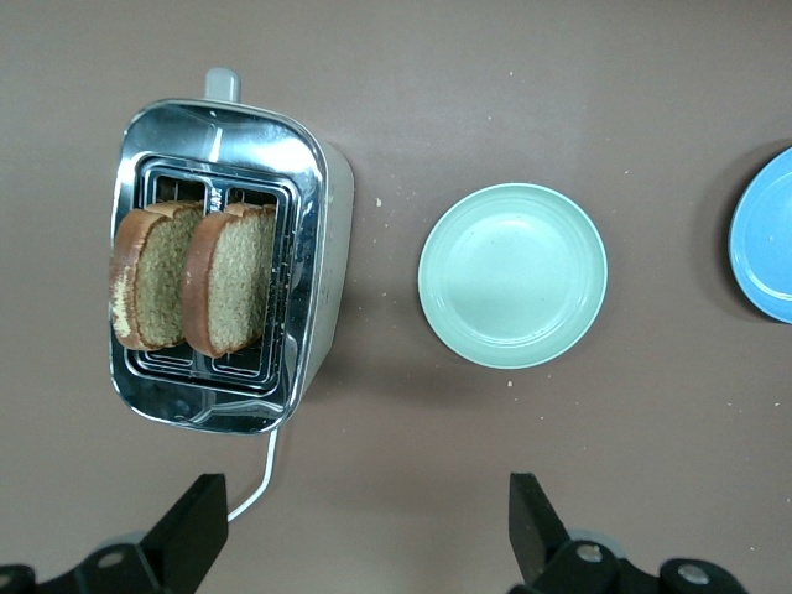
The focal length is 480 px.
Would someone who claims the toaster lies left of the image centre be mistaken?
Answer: no
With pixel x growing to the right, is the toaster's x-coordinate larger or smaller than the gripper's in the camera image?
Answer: smaller
